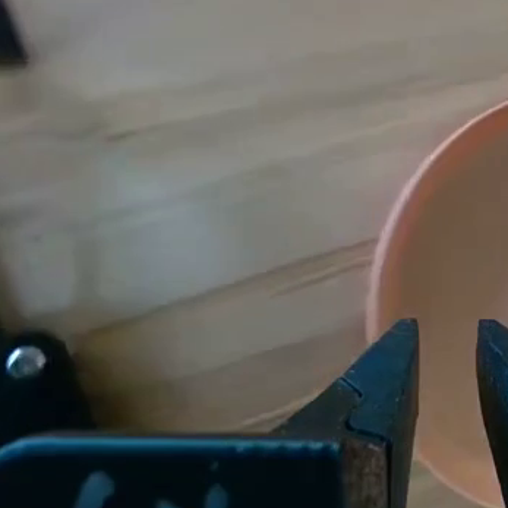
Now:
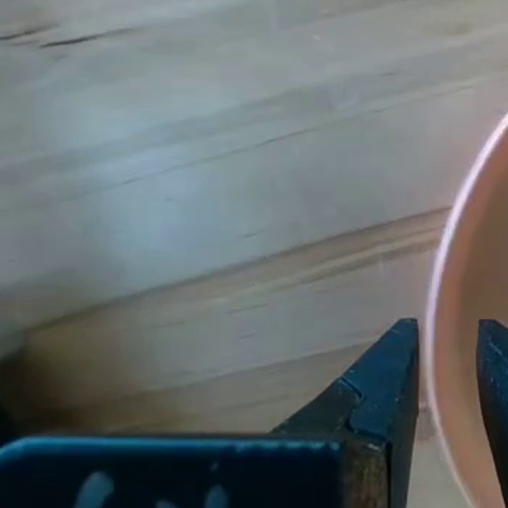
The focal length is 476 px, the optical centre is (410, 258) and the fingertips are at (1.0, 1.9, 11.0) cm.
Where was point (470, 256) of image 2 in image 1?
[392, 271]
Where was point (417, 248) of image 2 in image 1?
[356, 268]
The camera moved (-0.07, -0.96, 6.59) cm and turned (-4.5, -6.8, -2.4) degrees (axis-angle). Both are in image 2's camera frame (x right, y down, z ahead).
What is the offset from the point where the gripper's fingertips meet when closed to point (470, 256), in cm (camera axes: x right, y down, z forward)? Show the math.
Match in image 1: (392, 271)
Lens distortion: small
With the camera's turn undone = (392, 271) rotated by (4.5, 6.8, 2.4) degrees = (449, 234)
Disparity in y = 234 - 256 = -22 px
Pixels from centre = 234 - 258 = -24 px
Depth = (focal length · move down - pixels from centre · move ahead) / disparity = (476 · (-0.96) - (-24) · 6.59) / (-22) = (-456.96 - (-158.16)) / (-22) = -298.8 / (-22) = 13.6 cm
Right of the camera = (x - centre x) · depth / focal length = (470 - 410) · 13.6 / 476 = 1.7 cm
Down from the camera = (y - centre y) · depth / focal length = (256 - 258) · 13.6 / 476 = -0.1 cm
Offset = (right, down, depth) - fingertips = (1.7, -0.1, 13.6) - (1.0, 1.9, 11.0) = (0.7, -2.0, 2.6) cm
Between the fingers? no
